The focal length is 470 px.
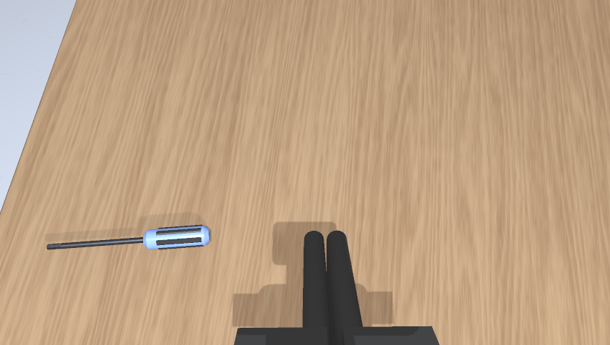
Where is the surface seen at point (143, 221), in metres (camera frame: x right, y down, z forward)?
(-0.121, 0.037, 0.350)

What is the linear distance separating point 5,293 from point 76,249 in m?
0.054

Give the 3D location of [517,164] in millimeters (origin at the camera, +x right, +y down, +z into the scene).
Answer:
(173, -7, 380)

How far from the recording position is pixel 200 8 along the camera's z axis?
0.419m

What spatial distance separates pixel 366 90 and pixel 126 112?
19.9 cm

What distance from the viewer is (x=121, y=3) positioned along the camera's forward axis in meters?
0.418

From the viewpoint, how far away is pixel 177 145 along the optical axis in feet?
1.222

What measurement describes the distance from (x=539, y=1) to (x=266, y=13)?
25.7 centimetres

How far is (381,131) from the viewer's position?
15.15 inches

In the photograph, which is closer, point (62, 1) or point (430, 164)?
point (430, 164)

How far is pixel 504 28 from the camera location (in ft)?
1.401

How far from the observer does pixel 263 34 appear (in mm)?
413

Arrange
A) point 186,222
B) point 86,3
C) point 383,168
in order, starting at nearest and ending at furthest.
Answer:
1. point 186,222
2. point 383,168
3. point 86,3

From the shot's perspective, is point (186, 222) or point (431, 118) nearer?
point (186, 222)

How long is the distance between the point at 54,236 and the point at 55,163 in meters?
0.058

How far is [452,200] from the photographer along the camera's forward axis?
36.7 centimetres

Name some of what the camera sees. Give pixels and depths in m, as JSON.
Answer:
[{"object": "screwdriver", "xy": [153, 238], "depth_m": 0.331}]

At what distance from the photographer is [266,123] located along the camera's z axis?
383mm
